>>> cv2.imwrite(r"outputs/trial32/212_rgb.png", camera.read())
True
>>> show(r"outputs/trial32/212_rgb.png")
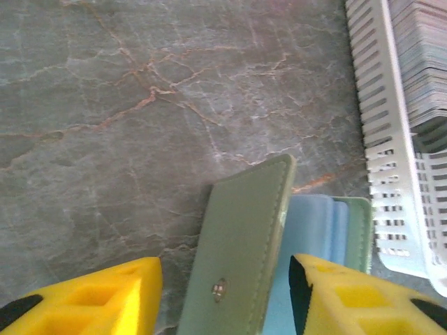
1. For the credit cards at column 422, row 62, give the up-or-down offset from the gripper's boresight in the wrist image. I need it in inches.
2.2 in up
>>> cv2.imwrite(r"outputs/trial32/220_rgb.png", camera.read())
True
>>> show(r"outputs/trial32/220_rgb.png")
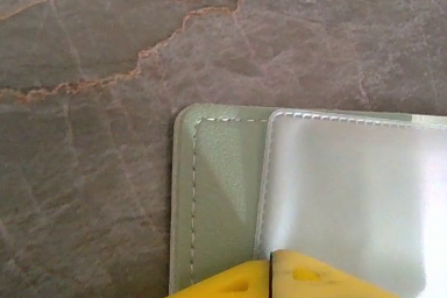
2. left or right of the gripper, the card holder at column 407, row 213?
right
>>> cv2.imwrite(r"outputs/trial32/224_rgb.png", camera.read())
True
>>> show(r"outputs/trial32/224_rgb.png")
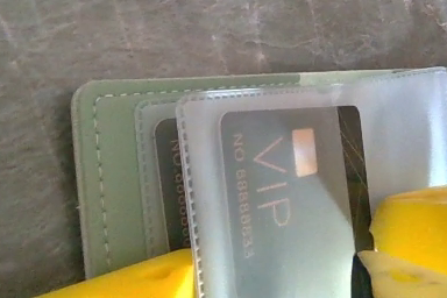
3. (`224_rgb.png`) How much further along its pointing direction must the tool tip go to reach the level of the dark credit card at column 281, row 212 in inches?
0.5 in
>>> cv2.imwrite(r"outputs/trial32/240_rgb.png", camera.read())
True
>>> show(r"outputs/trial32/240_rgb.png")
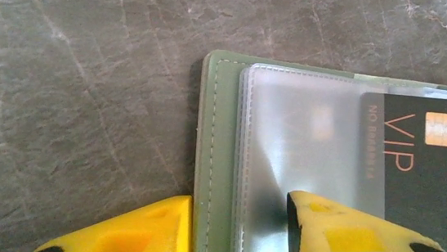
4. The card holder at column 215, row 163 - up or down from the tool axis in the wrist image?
up
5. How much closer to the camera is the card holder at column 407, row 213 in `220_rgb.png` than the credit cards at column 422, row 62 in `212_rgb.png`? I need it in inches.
2.5 in
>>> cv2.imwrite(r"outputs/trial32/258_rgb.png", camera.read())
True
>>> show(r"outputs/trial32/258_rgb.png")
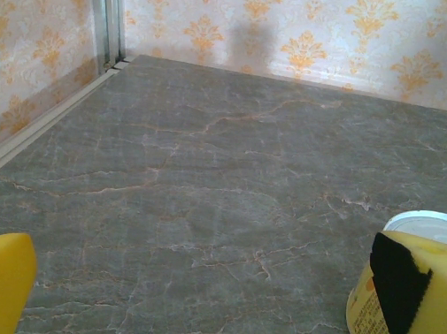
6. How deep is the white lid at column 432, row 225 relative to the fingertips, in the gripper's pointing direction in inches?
2.9 in
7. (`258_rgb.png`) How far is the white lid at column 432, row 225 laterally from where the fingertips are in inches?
4.9 in to the right
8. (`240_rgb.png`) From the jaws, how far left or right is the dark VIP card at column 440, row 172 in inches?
3.1 in to the right
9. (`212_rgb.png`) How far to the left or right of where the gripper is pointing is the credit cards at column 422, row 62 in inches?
5.0 in to the right
